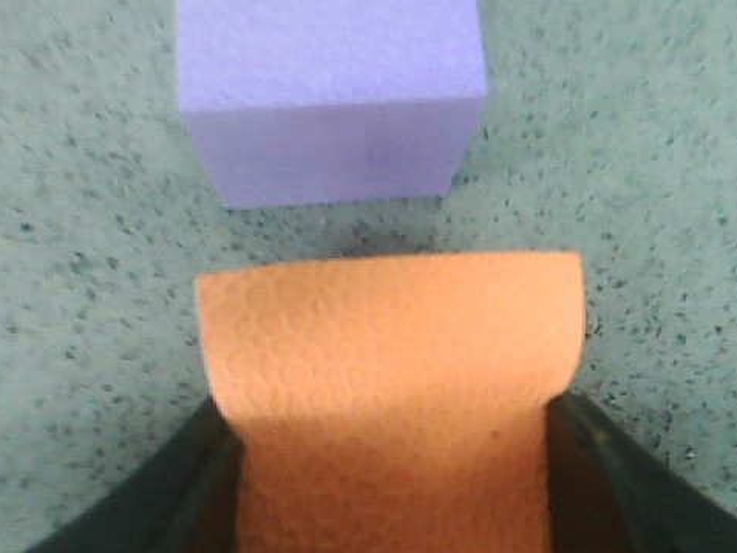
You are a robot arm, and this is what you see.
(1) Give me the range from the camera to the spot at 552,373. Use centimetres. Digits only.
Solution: 11.4
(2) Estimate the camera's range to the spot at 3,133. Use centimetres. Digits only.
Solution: 20.6
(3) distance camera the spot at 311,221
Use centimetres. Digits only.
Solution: 20.3
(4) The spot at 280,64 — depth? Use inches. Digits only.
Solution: 5.8
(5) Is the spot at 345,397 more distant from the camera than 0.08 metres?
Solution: yes
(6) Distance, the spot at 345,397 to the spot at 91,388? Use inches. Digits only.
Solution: 4.2
